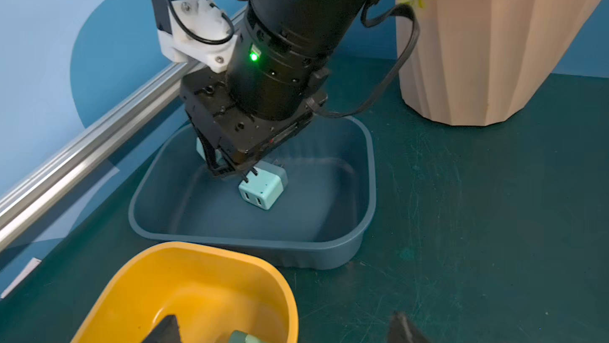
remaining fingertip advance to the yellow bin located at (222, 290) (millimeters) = 111
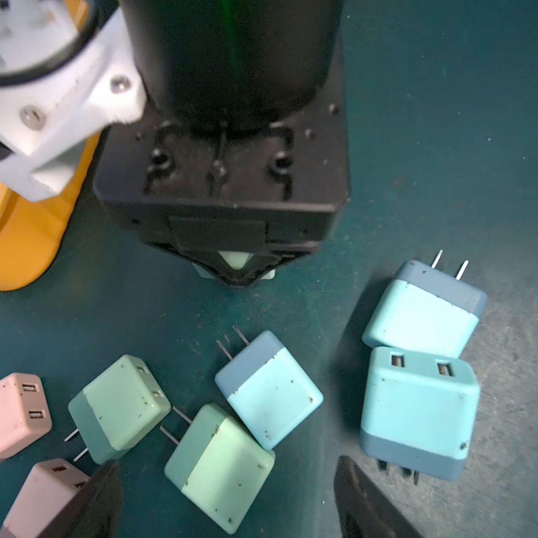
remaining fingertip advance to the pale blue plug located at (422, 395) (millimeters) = 30
